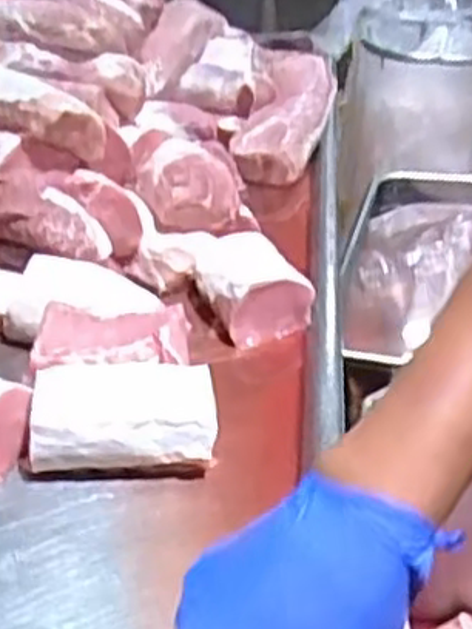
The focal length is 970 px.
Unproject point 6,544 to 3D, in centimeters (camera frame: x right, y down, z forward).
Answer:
(-20.3, 20.3, 83.3)

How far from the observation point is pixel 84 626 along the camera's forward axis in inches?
29.31

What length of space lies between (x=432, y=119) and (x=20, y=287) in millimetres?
1701

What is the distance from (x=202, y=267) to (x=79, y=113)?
9.35 inches

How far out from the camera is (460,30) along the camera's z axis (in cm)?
257.8

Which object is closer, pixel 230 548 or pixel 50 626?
pixel 230 548

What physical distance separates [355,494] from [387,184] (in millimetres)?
1605

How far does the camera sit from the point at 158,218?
1302 mm

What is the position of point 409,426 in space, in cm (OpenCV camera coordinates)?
(6.8, 4.4, 38.0)

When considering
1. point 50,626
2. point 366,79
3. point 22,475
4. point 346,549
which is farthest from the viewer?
point 366,79

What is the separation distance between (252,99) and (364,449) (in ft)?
4.371

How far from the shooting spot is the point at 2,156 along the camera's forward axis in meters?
1.232

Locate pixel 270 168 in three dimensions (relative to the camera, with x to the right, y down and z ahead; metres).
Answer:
(0.053, -0.222, 1.549)

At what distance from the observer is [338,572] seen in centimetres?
35.2

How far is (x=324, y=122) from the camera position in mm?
1653

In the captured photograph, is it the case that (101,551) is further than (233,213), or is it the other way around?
(233,213)

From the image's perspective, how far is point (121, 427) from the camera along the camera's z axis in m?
0.896

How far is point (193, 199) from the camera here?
4.186 ft

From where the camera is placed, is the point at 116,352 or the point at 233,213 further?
the point at 233,213

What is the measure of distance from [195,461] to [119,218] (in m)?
0.439

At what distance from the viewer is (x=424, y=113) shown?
8.439 feet

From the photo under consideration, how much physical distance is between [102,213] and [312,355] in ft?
1.048

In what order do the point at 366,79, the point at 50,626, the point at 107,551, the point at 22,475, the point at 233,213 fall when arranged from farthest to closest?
the point at 366,79 → the point at 233,213 → the point at 22,475 → the point at 107,551 → the point at 50,626
